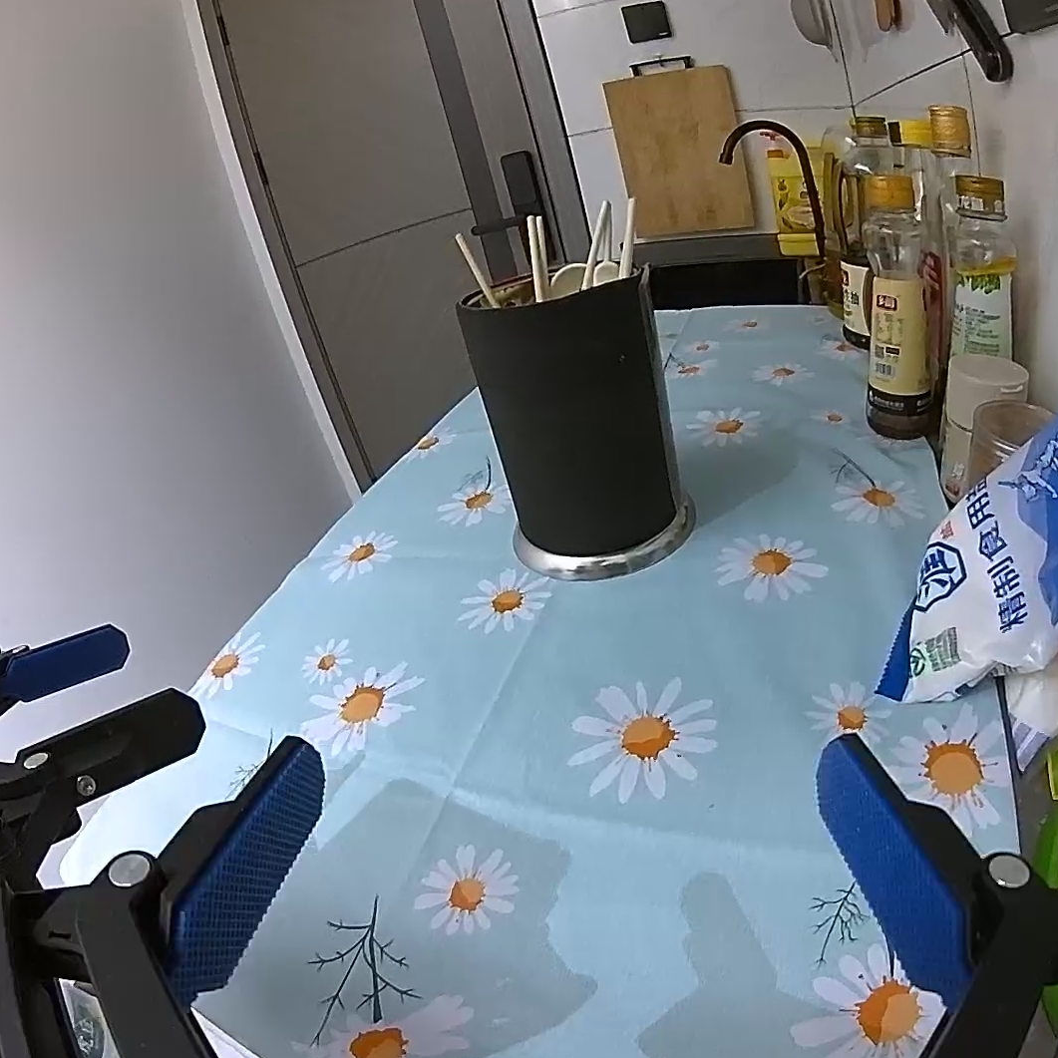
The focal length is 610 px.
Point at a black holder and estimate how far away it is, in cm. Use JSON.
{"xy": [570, 373], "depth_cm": 29.4}
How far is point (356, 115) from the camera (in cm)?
113.4
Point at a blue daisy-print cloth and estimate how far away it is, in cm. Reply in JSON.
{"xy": [570, 935], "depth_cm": 19.6}
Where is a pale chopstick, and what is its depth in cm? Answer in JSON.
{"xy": [603, 220], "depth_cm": 31.6}
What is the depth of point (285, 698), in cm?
33.3
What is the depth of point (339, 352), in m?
1.623
